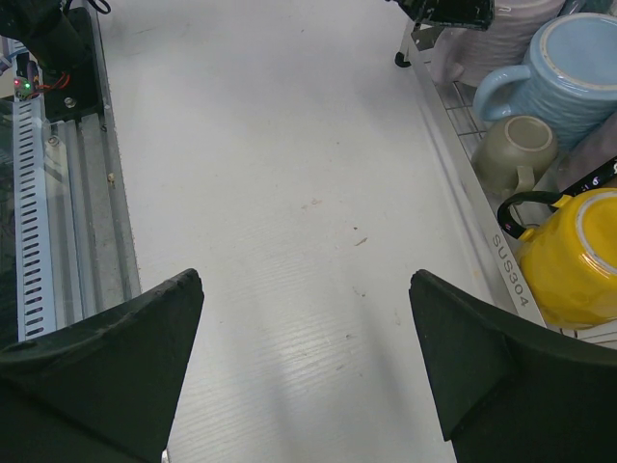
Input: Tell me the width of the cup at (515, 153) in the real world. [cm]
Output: 6.0 centimeters
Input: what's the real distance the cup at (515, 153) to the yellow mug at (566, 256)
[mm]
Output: 107 millimeters
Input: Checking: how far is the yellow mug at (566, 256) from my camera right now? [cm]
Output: 25.5 centimeters
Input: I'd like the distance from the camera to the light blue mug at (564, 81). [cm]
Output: 30.9 centimeters
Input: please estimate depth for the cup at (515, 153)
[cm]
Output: 32.1 centimeters
